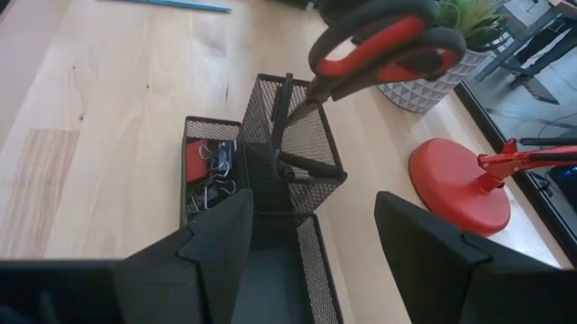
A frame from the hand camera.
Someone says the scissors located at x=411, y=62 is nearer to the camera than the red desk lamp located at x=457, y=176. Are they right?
yes
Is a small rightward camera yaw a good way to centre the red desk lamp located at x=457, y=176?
yes
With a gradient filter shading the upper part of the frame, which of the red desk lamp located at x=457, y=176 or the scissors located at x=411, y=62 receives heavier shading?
the scissors
